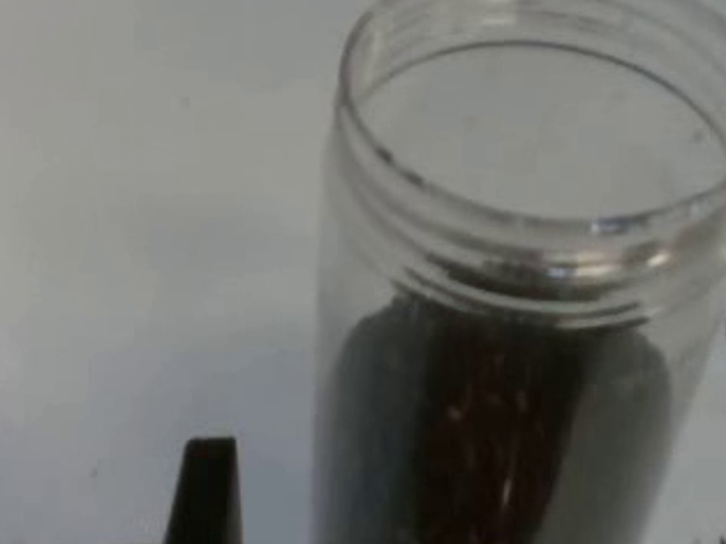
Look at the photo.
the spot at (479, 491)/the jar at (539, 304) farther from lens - The spot at (479, 491).
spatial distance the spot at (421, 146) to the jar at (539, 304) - 34mm.
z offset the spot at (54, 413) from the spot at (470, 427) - 169mm.
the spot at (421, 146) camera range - 214mm.
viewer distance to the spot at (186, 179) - 453mm.
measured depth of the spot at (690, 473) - 378mm.
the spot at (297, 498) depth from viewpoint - 369mm.
